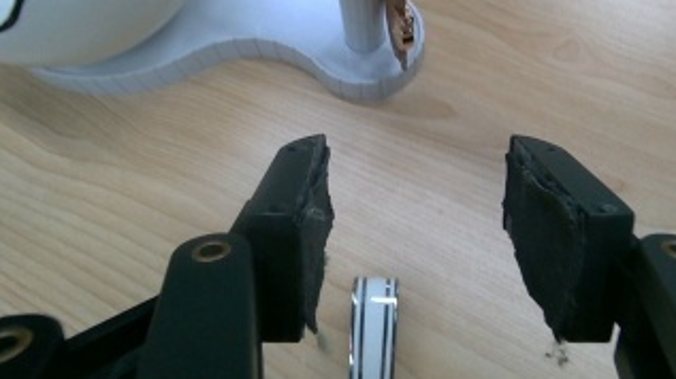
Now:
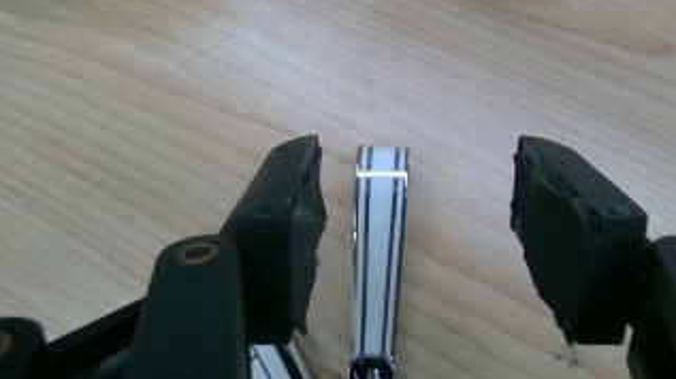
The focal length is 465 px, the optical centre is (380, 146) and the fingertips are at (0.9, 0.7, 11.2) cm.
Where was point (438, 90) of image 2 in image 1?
[424, 224]
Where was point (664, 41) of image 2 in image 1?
[617, 180]
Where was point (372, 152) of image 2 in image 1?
[366, 282]
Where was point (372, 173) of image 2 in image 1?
[366, 299]
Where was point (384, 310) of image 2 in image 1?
out of view
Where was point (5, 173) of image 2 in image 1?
[40, 299]
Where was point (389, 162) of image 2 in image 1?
[381, 290]
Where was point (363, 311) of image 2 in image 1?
out of view
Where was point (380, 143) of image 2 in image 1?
[374, 271]
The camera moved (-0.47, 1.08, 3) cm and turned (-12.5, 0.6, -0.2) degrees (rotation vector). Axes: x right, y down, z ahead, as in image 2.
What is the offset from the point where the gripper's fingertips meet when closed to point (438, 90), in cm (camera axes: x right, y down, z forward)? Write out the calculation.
Match in image 1: (424, 224)
Lens distortion: small
Corrected for the turn = (424, 224) rotated by (12.5, -0.6, 0.2) degrees = (418, 122)
Parallax in y = 122 − 90 = 32 px
Pixels from centre = 122 − 146 = -24 px
Depth = (focal length × move down − pixels from centre × move ahead) / parallax = (465 × 1.08 − (-24) × 3) / 32 = (502.2 − (-72)) / 32 = 574.2 / 32 = 17.9 cm
Right of the camera = (x − centre x) × depth / focal length = (438 − 380) × 17.9 / 465 = 2.2 cm
Down from the camera = (y − centre y) × depth / focal length = (90 − 146) × 17.9 / 465 = -2.2 cm
Offset = (right, down, depth) − fingertips = (2.2, -2.2, 17.9) − (0.9, 0.7, 11.2) = (1.3, -2.9, 6.7) cm
Between the fingers? no
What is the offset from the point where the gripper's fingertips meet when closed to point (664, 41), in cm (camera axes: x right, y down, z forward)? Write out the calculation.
Match in image 1: (617, 180)
Lens distortion: small
Corrected for the turn = (617, 180) rotated by (12.5, -0.6, 0.2) degrees = (613, 79)
Parallax in x = 613 − 664 = -51 px
Pixels from centre = 613 − 380 = 233 px
Depth = (focal length × move right − pixels from centre × move ahead) / parallax = (465 × (-0.47) − 233 × 3) / (-51) = (-218.55 − 699) / (-51) = -917.55 / (-51) = 18.0 cm
Right of the camera = (x − centre x) × depth / focal length = (664 − 380) × 18.0 / 465 = 11.0 cm
Down from the camera = (y − centre y) × depth / focal length = (41 − 146) × 18.0 / 465 = -4.1 cm
Offset = (right, down, depth) − fingertips = (11.0, -4.1, 18.0) − (0.9, 0.7, 11.2) = (10.1, -4.8, 6.8) cm
Between the fingers? no
